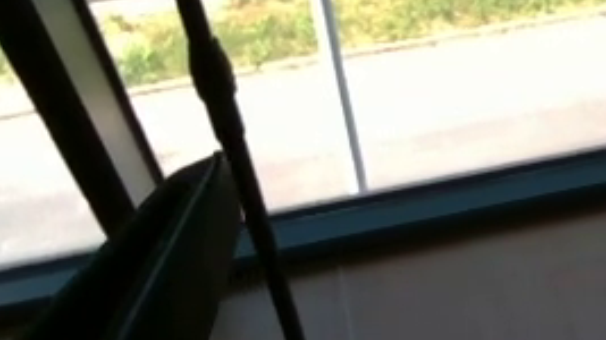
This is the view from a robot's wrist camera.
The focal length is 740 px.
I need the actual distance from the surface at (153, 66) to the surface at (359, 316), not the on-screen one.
0.62 m
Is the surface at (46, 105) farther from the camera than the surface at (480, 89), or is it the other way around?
the surface at (480, 89)
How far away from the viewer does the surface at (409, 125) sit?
1.59 m
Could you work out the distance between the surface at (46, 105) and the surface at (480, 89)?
0.81 m
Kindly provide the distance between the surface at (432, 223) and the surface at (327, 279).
0.25 m
